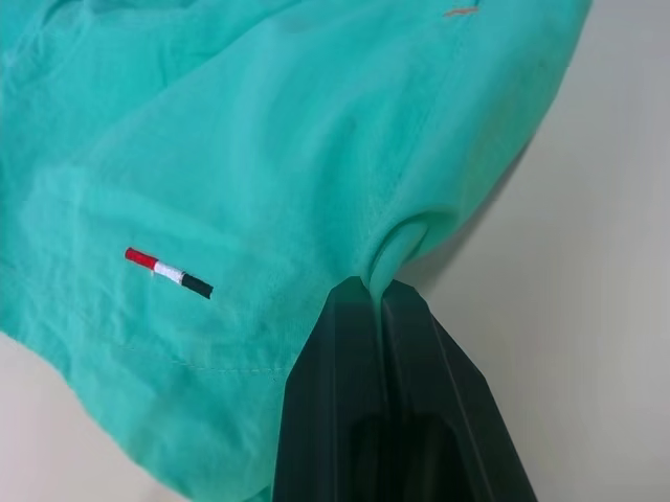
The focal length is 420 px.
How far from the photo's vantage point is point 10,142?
19.6 centimetres

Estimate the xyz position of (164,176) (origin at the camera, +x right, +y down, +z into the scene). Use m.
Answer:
(-0.062, -0.028, 0.150)

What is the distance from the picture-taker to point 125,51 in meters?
0.180

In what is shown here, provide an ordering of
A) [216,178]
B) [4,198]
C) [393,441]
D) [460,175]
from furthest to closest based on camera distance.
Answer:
[4,198] > [216,178] > [460,175] > [393,441]

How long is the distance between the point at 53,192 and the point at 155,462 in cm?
12.6

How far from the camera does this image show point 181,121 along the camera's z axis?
156 millimetres

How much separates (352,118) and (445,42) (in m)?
0.035

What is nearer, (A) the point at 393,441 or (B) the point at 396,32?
(A) the point at 393,441

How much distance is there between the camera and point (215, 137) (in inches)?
5.75

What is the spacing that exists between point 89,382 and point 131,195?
6.8 centimetres

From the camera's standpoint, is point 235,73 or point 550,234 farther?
point 235,73

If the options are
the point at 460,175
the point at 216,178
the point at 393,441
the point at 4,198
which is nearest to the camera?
the point at 393,441

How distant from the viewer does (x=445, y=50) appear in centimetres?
11.7

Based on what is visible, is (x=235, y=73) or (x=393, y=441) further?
(x=235, y=73)

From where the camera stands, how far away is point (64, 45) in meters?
0.198

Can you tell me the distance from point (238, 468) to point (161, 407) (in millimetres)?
33

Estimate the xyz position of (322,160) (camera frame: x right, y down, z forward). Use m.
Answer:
(-0.003, -0.026, 0.114)

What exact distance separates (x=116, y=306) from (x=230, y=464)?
0.249ft

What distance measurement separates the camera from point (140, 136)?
6.39 inches

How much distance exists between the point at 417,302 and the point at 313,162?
55mm

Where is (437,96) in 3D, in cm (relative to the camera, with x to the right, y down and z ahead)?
(2.7, -4.3, 11.1)

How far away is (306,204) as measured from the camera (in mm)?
112

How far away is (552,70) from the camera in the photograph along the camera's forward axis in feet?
0.395
